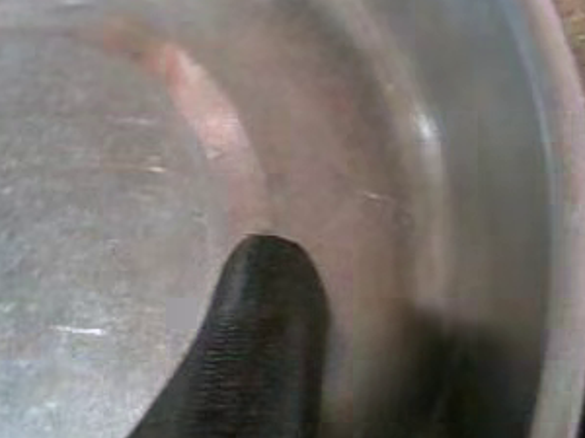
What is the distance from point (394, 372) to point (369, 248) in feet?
0.06

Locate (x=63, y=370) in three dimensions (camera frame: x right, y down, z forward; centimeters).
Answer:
(-3.2, 2.1, 11.2)

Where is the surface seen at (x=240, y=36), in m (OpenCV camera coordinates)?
(-0.008, -0.030, 0.130)

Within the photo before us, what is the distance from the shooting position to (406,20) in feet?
0.38

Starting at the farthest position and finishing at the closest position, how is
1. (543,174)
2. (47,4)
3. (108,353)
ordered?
(47,4)
(108,353)
(543,174)

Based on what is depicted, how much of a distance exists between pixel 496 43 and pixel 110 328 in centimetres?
6.6

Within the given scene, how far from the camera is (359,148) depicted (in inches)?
4.71

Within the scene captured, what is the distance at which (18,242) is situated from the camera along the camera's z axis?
0.12 metres

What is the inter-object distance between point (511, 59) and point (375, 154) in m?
0.03

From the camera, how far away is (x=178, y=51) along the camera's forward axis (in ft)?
0.43

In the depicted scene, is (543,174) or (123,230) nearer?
(543,174)

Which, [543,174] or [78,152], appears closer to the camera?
[543,174]

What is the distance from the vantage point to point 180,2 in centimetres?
13.4

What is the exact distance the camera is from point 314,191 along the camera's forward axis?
11.8 centimetres

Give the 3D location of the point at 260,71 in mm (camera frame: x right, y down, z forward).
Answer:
(-5, -24, 127)

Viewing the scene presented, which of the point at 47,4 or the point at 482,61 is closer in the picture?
the point at 482,61

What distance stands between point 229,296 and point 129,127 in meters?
0.05

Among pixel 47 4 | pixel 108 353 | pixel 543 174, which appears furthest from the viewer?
pixel 47 4

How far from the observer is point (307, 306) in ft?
0.29

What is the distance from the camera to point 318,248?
0.11 metres

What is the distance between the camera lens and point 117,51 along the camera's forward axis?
13.1 centimetres

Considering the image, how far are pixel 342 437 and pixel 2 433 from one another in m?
0.05
